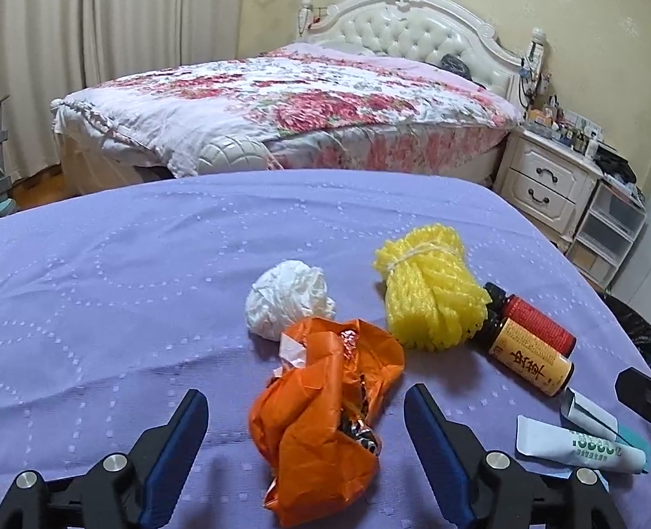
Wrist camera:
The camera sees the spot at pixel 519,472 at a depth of six centimetres.
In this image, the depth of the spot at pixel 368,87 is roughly ninety-four centimetres.
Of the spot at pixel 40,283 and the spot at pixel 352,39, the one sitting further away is the spot at pixel 352,39.
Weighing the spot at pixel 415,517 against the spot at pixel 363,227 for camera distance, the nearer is the spot at pixel 415,517.
